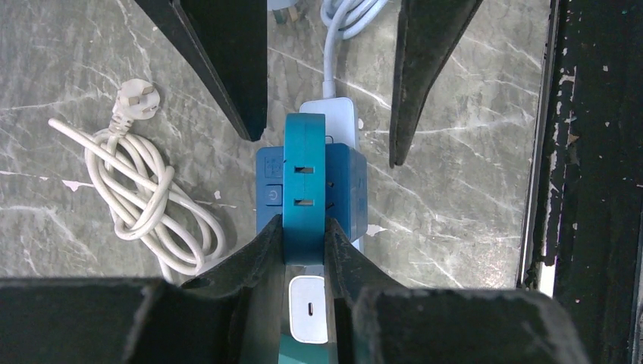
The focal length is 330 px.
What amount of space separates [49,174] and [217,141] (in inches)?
7.70

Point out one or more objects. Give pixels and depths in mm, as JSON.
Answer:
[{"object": "plug", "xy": [303, 186], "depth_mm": 126}, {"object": "socket", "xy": [268, 193], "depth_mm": 194}]

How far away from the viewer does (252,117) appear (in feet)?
0.45

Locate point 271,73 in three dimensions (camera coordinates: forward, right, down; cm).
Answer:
(29.3, -4.5, -9.9)

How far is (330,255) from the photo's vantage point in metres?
0.10

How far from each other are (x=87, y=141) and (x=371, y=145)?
23.6 centimetres

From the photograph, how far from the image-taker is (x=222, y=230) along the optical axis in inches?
11.28

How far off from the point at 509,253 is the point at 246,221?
21.6 cm

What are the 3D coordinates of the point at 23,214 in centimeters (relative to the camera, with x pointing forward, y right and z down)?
(34.4, -31.5, 3.2)

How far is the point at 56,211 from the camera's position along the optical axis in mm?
335

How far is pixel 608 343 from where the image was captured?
23.0 cm

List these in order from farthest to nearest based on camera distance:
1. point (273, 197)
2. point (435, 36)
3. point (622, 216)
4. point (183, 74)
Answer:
1. point (183, 74)
2. point (622, 216)
3. point (273, 197)
4. point (435, 36)

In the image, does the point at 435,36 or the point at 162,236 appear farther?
the point at 162,236

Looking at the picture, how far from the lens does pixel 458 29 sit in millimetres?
80

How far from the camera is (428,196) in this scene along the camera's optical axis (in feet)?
0.86

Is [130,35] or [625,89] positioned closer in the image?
[625,89]

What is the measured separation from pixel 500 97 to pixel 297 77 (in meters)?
0.17

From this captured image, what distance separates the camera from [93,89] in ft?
1.09
